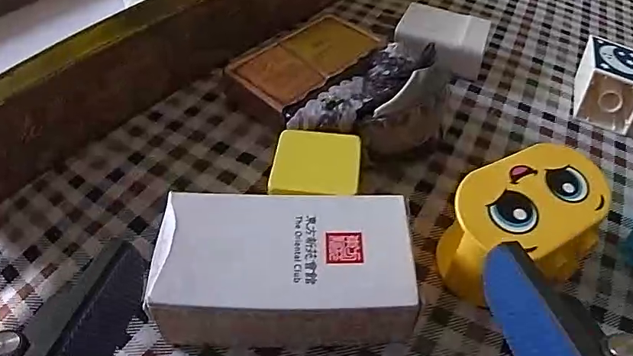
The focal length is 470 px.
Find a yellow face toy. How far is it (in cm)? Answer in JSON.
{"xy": [545, 198], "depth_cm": 13.7}
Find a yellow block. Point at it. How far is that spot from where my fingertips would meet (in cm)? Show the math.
Where the fingertips would meet: pixel (315, 245), depth ≈ 12.9 cm
Yellow block: pixel (312, 160), depth ≈ 15.9 cm
Forward = object depth - fingertip depth = 15.9 - 12.9 = 3.0 cm
Right of the fingertips ≈ -0.1 cm
Down from the fingertips ≈ -2.1 cm
Straight-line distance = √(forward² + right² + down²) = √(3.0² + (-0.1)² + (-2.1)²) = 3.7 cm
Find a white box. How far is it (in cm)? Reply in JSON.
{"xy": [244, 270], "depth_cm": 12.5}
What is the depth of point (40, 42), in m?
0.258
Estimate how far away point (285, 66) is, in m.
0.213
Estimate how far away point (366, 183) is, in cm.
18.2
